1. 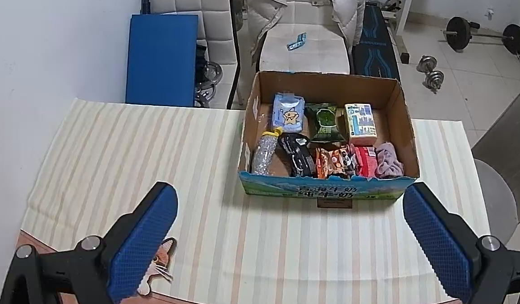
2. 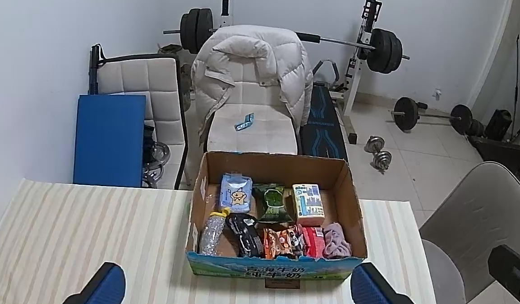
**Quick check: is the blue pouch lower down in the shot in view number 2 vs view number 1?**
yes

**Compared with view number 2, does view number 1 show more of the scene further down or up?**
down

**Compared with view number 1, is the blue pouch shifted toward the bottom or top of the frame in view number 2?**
bottom

